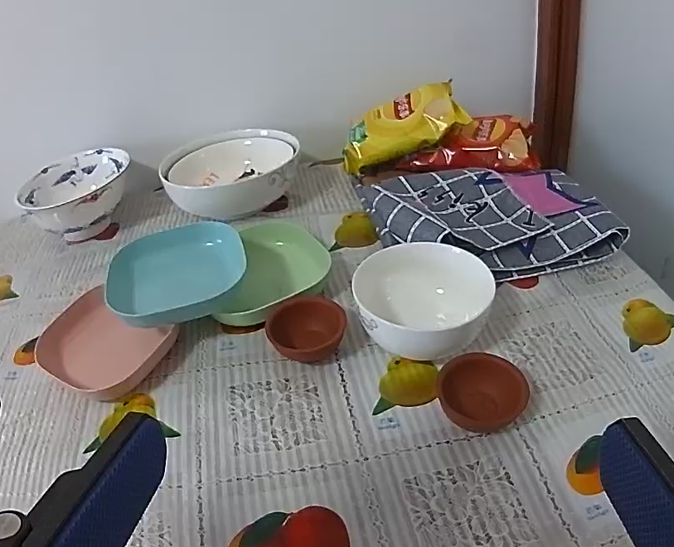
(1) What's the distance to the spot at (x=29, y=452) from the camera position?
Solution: The depth is 375 mm.
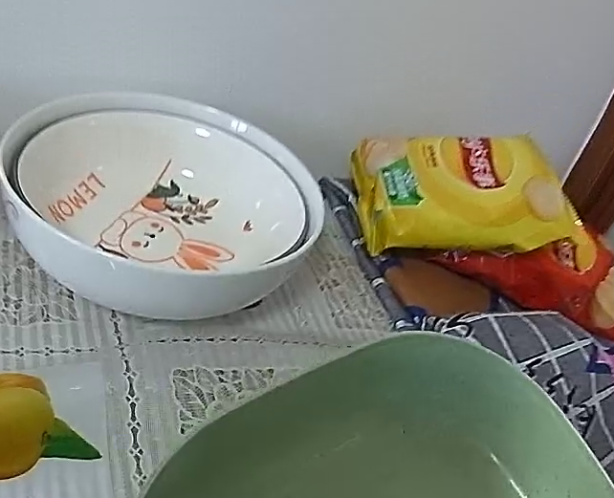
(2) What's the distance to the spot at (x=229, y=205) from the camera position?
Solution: The depth is 414 mm.
